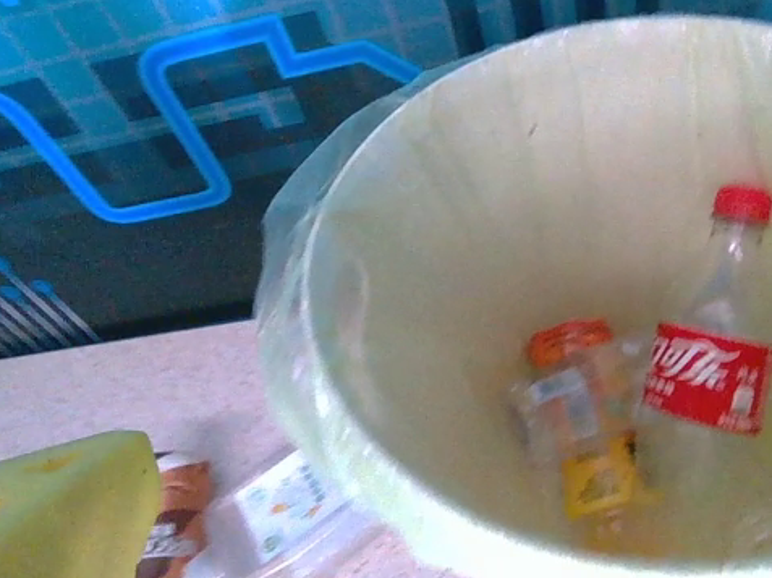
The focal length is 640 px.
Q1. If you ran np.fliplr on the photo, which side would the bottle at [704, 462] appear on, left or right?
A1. left

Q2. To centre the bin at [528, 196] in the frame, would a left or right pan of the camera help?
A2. right

